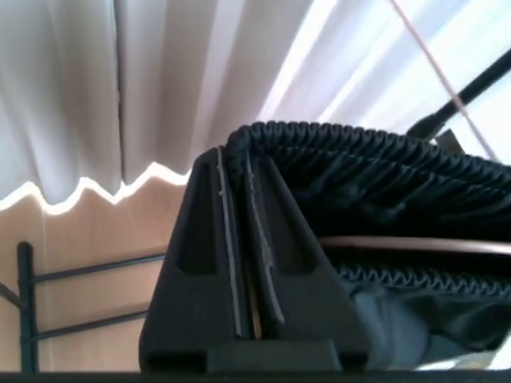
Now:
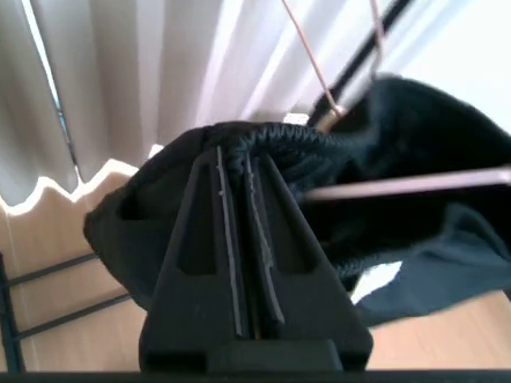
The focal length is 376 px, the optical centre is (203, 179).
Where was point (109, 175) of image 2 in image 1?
[150, 179]
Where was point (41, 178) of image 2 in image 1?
[82, 179]
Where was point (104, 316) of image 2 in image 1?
[127, 329]
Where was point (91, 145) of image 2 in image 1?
[140, 148]
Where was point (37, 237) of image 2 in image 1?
[70, 236]
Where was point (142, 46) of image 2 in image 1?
[213, 51]
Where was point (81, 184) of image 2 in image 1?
[123, 186]
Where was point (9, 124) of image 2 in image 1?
[64, 115]
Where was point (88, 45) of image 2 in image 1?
[158, 43]
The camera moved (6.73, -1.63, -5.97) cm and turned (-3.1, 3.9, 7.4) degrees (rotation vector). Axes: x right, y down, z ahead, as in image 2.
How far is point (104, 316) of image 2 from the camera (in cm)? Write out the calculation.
Same point in image 1: (127, 329)
Lens distortion: small
With the camera's turn undone = (127, 329) rotated by (3.1, -3.9, -7.4) degrees = (121, 318)
Parallax in x = 121 − 104 = 17 px
Pixels from centre = 121 − 203 = -82 px
Depth = (focal length × move right − pixels from centre × move ahead) ÷ parallax = (376 × 6.73 − (-82) × (-5.97)) ÷ 17 = (2530.48 − 489.54) ÷ 17 = 2040.94 ÷ 17 = 120.1 cm
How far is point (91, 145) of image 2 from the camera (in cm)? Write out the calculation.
Same point in image 1: (140, 148)
Lens distortion: small
With the camera's turn undone = (140, 148) rotated by (3.1, -3.9, -7.4) degrees = (108, 137)
Parallax in x = 108 − 91 = 17 px
Pixels from centre = 108 − 203 = -95 px
Depth = (focal length × move right − pixels from centre × move ahead) ÷ parallax = (376 × 6.73 − (-95) × (-5.97)) ÷ 17 = (2530.48 − 567.15) ÷ 17 = 1963.33 ÷ 17 = 115.5 cm
